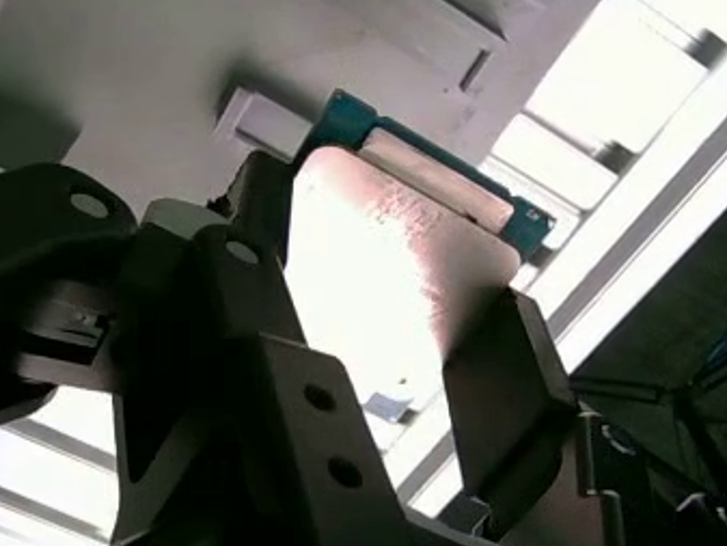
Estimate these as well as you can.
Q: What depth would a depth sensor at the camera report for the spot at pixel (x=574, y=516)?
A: 0.106 m.
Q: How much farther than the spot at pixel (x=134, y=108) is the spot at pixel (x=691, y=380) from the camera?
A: 0.981 m.
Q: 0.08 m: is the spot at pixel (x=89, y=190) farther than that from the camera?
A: Yes.
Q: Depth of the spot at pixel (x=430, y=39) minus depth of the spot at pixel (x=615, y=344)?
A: -1.081 m.
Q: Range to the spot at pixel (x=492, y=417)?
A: 0.142 m.
